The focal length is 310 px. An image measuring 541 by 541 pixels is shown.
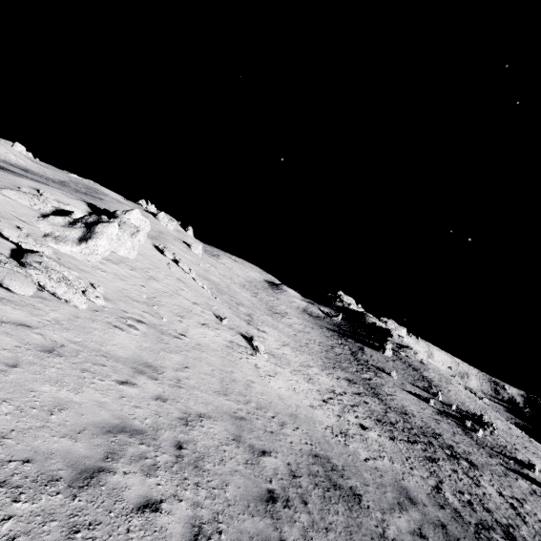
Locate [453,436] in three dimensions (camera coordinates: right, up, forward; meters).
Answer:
(21.78, -19.81, 36.49)

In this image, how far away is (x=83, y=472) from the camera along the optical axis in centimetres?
517

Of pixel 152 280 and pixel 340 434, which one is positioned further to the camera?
pixel 152 280

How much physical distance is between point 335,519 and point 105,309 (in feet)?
36.1

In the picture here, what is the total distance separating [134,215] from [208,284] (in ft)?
64.1

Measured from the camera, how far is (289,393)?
1974 centimetres

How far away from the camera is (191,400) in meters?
10.7

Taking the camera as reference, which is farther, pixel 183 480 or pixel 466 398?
pixel 466 398

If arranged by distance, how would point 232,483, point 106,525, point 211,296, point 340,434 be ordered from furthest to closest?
point 211,296 → point 340,434 → point 232,483 → point 106,525

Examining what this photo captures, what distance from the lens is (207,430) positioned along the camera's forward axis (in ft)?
30.9

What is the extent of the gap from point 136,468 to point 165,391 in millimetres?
4075

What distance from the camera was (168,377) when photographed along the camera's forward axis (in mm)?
11194

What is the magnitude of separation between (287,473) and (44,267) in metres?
10.9

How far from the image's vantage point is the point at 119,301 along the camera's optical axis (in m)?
14.6

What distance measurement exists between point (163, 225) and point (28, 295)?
226 feet

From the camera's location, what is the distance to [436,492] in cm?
1692

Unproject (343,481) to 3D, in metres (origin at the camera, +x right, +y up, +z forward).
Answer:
(2.92, -8.39, 12.18)

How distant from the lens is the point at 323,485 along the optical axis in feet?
35.3

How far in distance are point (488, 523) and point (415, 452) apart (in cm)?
632

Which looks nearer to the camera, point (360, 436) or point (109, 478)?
point (109, 478)

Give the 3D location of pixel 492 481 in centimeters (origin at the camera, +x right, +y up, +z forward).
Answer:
(1837, -1747, 2540)

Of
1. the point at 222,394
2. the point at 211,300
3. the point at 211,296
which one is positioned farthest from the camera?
the point at 211,296

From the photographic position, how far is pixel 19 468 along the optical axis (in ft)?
15.0
